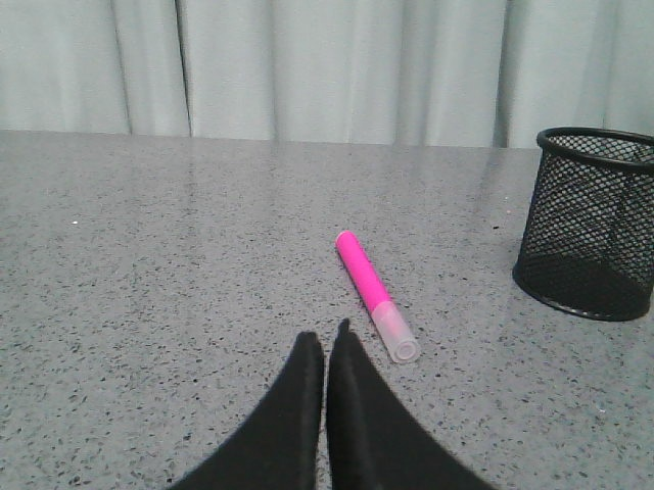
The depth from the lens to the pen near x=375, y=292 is 29 cm.
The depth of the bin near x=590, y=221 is 29 cm.
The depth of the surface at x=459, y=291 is 32 cm.
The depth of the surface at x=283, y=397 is 8 cm.
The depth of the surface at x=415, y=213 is 44 cm.
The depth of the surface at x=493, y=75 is 65 cm.
